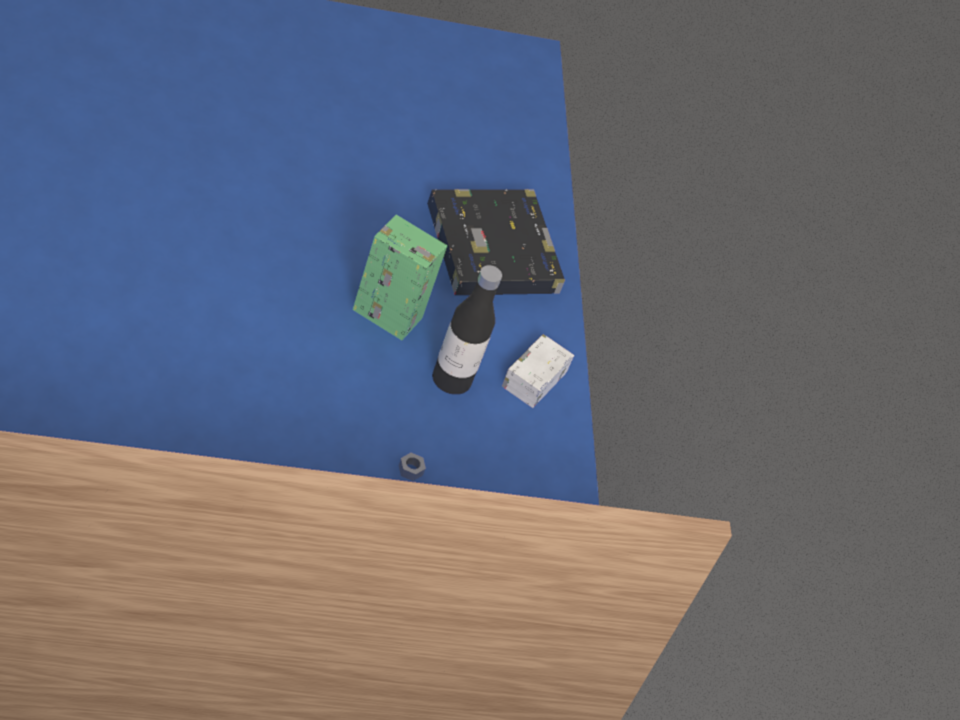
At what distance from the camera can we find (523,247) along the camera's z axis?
3.00 meters

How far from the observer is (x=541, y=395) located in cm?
284.1

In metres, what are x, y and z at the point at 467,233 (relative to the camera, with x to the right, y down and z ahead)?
(-0.019, -0.194, 2.991)

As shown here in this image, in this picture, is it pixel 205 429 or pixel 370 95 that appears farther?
pixel 370 95

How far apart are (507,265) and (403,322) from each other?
0.725 feet

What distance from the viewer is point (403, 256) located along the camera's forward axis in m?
2.75

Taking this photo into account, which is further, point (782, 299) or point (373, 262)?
point (782, 299)

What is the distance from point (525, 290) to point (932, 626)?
3.860 feet

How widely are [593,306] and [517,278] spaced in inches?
39.38

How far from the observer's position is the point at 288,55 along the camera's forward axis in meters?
3.20

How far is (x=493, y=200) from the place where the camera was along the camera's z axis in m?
3.05

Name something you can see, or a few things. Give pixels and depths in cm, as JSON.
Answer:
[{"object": "bottle", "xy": [468, 336], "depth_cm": 272.5}, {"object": "box", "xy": [399, 277], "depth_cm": 278.4}]

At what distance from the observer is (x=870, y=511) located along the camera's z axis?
377.2 centimetres

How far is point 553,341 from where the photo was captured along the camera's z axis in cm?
287.9

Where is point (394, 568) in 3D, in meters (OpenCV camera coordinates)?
(-0.100, 0.243, 2.271)

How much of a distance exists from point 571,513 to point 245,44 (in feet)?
4.26

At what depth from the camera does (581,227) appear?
160.62 inches

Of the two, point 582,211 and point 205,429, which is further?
point 582,211
